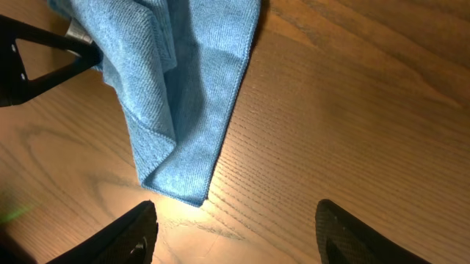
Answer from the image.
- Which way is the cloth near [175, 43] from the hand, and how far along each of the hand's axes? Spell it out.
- Left fifty-three millimetres, up fifty-four millimetres and forward one hundred fifty-six millimetres
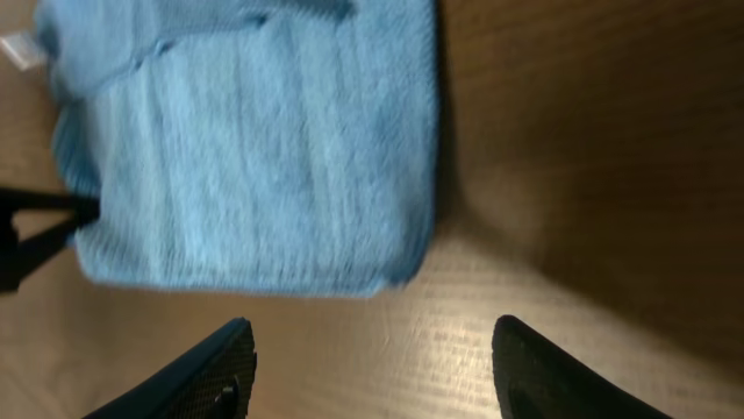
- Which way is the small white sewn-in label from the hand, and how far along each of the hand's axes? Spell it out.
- Left two hundred ninety-seven millimetres, up fifty-one millimetres and forward two hundred seventy-five millimetres
